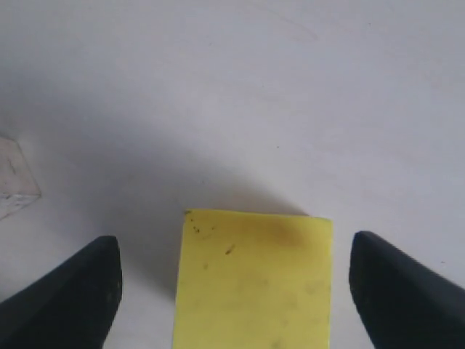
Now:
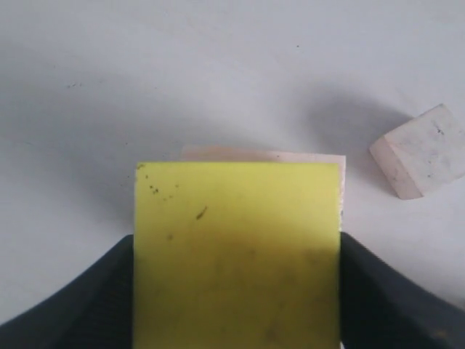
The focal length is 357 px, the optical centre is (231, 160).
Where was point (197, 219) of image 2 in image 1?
moved
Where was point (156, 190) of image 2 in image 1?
moved
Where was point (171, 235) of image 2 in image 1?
moved
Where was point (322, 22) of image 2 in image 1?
out of view
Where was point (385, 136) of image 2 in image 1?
out of view
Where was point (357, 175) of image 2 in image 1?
out of view
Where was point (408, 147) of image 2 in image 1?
out of view
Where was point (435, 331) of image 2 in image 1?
on the gripper
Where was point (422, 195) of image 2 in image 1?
out of view
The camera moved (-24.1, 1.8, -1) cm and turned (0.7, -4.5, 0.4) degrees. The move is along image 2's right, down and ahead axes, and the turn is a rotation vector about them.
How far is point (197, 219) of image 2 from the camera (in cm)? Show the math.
Same point in image 1: it moved, so can't triangulate
Estimated depth: about 10.8 cm
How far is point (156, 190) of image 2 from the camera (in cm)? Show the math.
Same point in image 1: it moved, so can't triangulate
Estimated depth: about 10.9 cm
